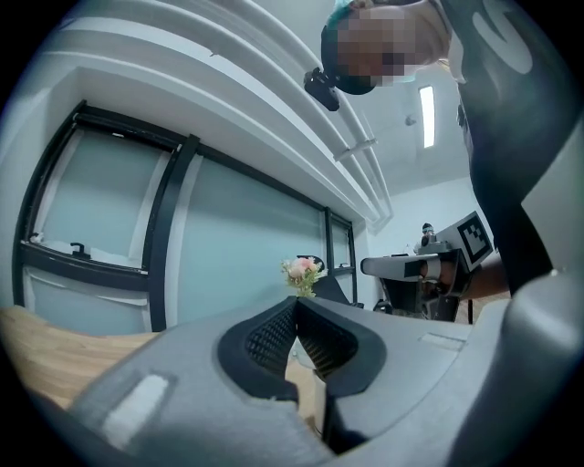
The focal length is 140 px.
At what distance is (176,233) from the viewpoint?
2.110 feet

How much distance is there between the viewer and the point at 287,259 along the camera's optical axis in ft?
4.20

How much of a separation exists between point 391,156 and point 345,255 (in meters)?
2.41

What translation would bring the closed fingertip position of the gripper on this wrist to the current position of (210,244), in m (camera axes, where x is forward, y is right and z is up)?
(0.684, -0.547, -0.026)

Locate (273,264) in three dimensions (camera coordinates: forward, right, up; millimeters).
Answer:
(1141, -185, -269)

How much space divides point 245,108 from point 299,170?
622mm

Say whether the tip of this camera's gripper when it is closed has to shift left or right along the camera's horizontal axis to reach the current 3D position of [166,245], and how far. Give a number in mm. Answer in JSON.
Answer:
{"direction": "left", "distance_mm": 644}

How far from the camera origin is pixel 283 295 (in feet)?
3.80

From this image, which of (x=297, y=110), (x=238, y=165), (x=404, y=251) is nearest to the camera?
(x=297, y=110)

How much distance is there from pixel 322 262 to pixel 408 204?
2841 millimetres

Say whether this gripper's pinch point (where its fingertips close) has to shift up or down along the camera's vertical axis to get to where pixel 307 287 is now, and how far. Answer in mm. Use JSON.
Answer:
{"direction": "down", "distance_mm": 162}

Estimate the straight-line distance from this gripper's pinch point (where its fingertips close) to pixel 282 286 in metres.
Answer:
1.15

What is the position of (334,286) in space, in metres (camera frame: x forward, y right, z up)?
(1.072, 0.324, -0.451)

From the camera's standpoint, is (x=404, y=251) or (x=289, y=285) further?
(x=404, y=251)

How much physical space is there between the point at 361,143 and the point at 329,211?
39.32 inches

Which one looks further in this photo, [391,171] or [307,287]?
[391,171]

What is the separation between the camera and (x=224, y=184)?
3.016 ft

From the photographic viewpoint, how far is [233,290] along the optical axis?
84.8cm

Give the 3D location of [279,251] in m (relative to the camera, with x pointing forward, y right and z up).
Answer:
(1.222, -0.139, -0.170)

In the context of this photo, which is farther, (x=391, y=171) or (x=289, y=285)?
(x=391, y=171)

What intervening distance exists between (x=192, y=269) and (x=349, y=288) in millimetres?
2381

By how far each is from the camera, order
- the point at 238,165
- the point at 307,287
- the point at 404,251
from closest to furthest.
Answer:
the point at 307,287 → the point at 238,165 → the point at 404,251

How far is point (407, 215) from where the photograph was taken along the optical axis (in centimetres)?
254.9

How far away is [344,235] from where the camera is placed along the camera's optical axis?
2.38m

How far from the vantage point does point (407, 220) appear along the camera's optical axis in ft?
8.34

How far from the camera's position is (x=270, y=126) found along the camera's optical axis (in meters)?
0.87

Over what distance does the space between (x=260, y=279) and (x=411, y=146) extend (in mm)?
3531
